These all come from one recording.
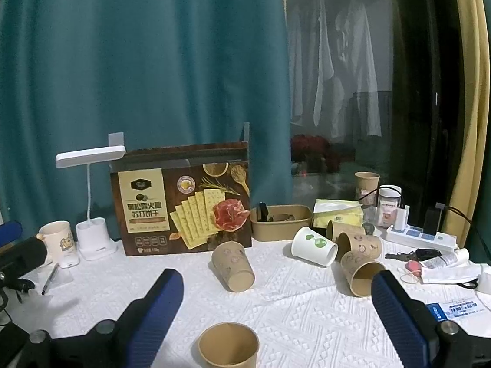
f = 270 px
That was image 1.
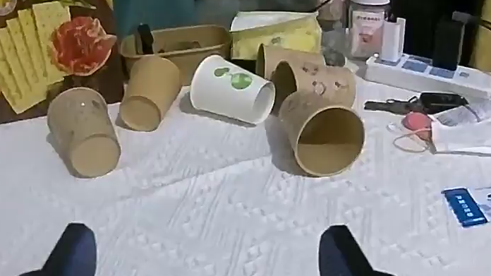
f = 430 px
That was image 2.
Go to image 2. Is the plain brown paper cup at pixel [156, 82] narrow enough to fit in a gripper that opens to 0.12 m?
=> Yes.
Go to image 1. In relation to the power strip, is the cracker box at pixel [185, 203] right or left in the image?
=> Left.
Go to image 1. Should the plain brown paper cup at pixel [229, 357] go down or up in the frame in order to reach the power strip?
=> Up.
